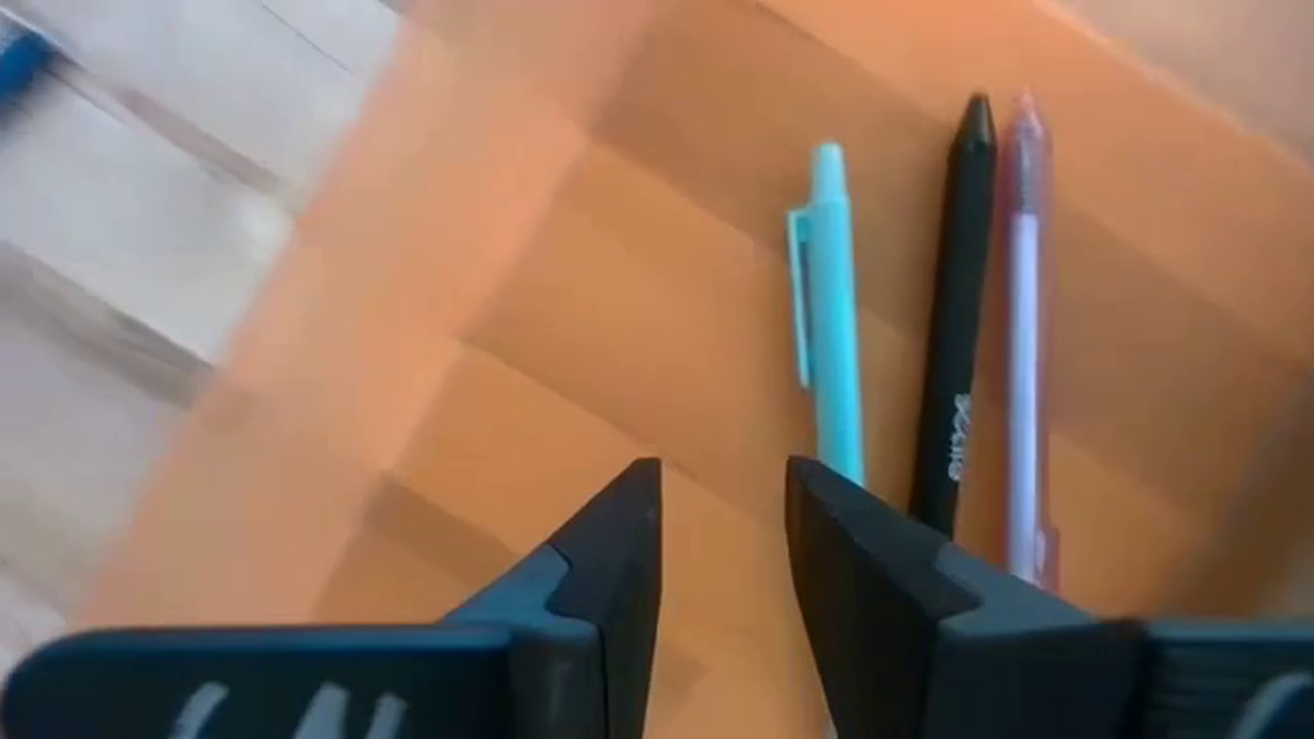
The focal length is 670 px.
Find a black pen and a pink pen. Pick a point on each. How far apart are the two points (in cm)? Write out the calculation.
Black pen: at (955, 308), depth ≈ 14.2 cm
Pink pen: at (1025, 308), depth ≈ 14.3 cm
Gap in the image plane ≈ 1.6 cm
Depth gap = 14.3 − 14.2 = 0.1 cm
Total distance = √(gap in the image plane² + depth gap²) = √(1.6² + 0.1²) = 1.6 cm
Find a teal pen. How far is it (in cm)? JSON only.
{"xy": [834, 308], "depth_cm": 14.3}
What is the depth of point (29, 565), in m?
0.15
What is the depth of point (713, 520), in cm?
15.1
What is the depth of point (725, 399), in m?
0.15
